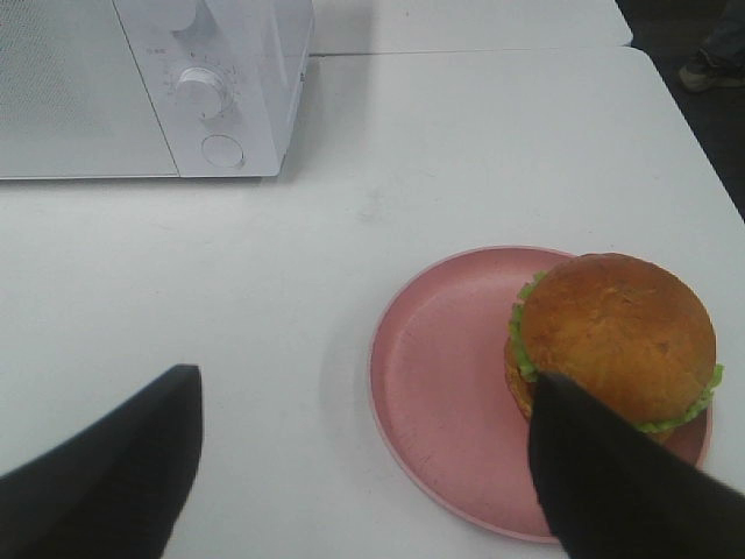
- Suppose two copies of the burger slid sideways at the same speed in opposite directions. Which way, right or left, is the one that exits the photo first going?
Options: right | left
- right
- If this photo were printed across a two-page spread, which page would the burger be on, right or left?
Options: right | left
- right
